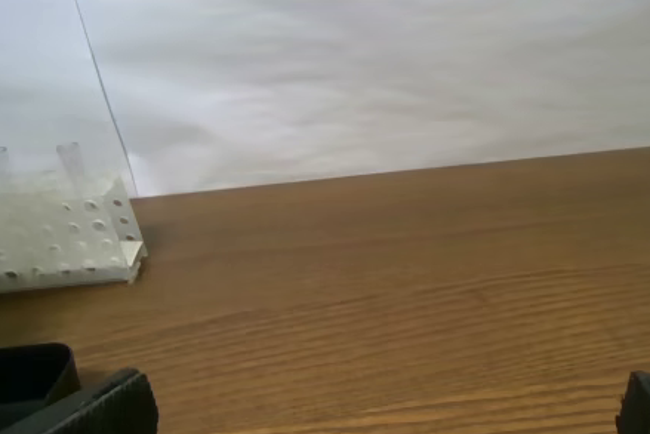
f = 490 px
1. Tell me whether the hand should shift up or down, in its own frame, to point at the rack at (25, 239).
Down
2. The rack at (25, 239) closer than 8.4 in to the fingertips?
No
